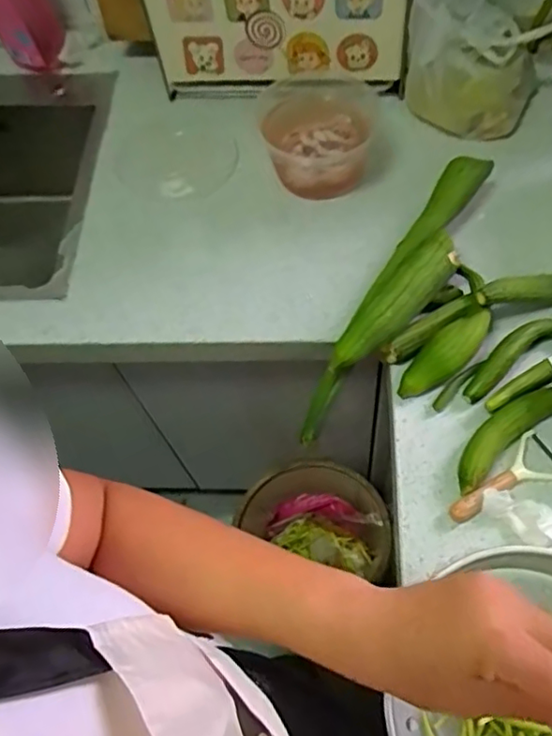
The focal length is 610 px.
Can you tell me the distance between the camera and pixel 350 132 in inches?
33.21

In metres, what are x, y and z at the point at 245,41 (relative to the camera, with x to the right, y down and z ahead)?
(-0.038, -0.449, 0.872)

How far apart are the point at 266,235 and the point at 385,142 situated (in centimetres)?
19.6

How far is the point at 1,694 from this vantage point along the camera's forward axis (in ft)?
0.701

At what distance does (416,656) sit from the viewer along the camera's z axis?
0.281 m

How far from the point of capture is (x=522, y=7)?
3.032ft

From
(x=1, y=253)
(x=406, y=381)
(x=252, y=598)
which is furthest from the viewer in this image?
(x=1, y=253)

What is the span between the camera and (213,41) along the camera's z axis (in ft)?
2.875

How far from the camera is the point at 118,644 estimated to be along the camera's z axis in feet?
0.876

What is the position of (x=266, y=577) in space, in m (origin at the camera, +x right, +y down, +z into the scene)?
(-0.004, 0.117, 0.334)

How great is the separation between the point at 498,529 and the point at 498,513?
19 millimetres

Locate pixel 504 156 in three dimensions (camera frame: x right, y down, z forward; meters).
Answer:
(0.335, -0.307, 0.872)

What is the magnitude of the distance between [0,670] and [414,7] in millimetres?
887

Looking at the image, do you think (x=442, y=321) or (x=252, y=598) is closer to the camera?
(x=252, y=598)

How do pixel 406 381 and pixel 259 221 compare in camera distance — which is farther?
pixel 259 221

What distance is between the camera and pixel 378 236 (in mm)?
801

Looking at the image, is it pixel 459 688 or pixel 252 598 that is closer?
pixel 459 688

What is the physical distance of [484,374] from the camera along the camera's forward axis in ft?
2.201

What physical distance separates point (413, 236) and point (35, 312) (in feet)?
1.591

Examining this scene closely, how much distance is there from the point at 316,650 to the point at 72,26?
106.4cm

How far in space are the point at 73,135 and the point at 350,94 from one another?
0.464m

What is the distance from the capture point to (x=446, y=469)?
646 mm

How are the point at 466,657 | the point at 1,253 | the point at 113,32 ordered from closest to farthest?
the point at 466,657 < the point at 113,32 < the point at 1,253
